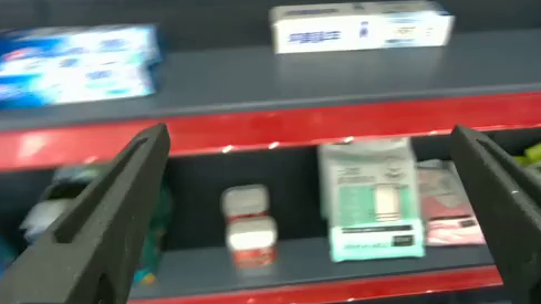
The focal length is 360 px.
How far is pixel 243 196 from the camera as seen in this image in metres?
0.708

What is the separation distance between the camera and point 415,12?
0.440 meters

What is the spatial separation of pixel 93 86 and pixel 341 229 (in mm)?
459

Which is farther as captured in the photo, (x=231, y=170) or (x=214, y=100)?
(x=231, y=170)

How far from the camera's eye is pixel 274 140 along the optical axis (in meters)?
0.380

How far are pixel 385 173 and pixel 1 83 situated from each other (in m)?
0.585

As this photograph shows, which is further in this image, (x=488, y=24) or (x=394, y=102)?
(x=488, y=24)

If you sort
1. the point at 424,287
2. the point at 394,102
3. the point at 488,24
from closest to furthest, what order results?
1. the point at 394,102
2. the point at 488,24
3. the point at 424,287

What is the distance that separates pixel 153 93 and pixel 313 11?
21.9 centimetres

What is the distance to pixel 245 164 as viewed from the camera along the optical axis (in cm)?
77.0

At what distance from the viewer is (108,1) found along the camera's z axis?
592 millimetres

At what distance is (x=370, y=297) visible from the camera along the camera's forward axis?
0.676 meters

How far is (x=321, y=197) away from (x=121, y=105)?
1.517 feet

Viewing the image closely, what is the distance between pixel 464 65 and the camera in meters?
0.412

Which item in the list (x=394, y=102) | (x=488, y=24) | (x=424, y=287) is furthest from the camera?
(x=424, y=287)

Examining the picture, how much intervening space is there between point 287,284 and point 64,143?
0.444 m

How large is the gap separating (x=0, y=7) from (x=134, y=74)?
1.271 ft

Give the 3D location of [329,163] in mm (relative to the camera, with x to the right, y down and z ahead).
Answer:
(112, 22, 683)

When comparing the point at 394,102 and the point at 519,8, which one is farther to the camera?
the point at 519,8

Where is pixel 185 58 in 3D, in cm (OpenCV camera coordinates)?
(-10.3, -11.5, 45.5)

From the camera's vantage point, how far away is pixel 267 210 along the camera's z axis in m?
0.747

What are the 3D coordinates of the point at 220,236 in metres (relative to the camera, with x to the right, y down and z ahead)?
(-0.096, 0.167, 0.729)

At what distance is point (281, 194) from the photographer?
2.531 ft
